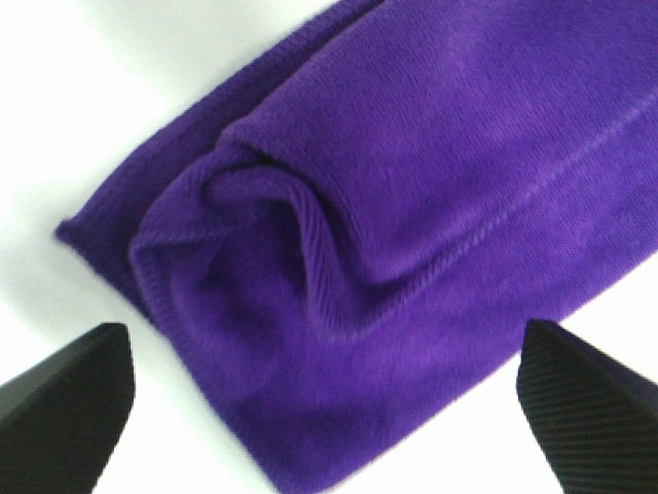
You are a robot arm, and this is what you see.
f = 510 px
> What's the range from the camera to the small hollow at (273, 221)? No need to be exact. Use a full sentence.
Along the camera's viewing axis, the small hollow at (273, 221) is 18cm out.
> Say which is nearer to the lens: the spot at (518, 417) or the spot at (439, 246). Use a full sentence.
Measured from the camera, the closer of the spot at (518, 417) and the spot at (439, 246) is the spot at (439, 246).
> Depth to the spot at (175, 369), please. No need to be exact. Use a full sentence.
In camera coordinates, the spot at (175, 369) has a depth of 19cm.
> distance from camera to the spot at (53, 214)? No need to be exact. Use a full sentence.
From the look of it, the spot at (53, 214) is 17cm from the camera.
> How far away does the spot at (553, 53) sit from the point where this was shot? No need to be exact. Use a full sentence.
Along the camera's viewing axis, the spot at (553, 53) is 18cm out.
